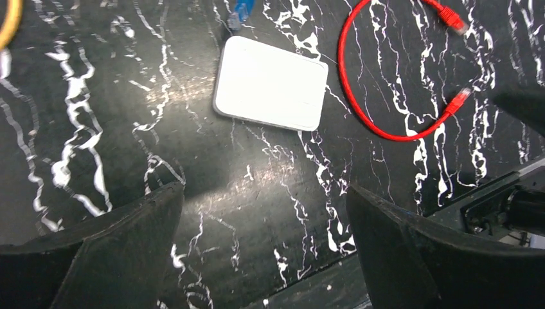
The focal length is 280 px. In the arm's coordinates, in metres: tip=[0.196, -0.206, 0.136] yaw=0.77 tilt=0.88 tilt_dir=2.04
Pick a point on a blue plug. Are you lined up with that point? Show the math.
Blue plug: pixel (239, 15)
Going straight down, the gripper lands at: (221, 168)
Gap right in the image ≈ 0.009 m
Gap up in the image ≈ 0.130 m
Image right, in the arm's axes = (cos(yaw), sin(yaw)) = (cos(0.77), sin(0.77)) = (0.718, 0.696)
Image up, in the arm's axes = (-sin(yaw), cos(yaw)) = (-0.696, 0.718)
Move = gap right × image right + gap up × image up = 0.009 × (0.718, 0.696) + 0.130 × (-0.696, 0.718) = (-0.084, 0.100) m
New position = tip + move = (0.196, -0.206) + (-0.084, 0.100) = (0.112, -0.106) m
Distance to move = √((-0.084)² + 0.100²) = 0.131 m
Lined up (within 0.02 m)? 0.131 ≥ 0.02, so no
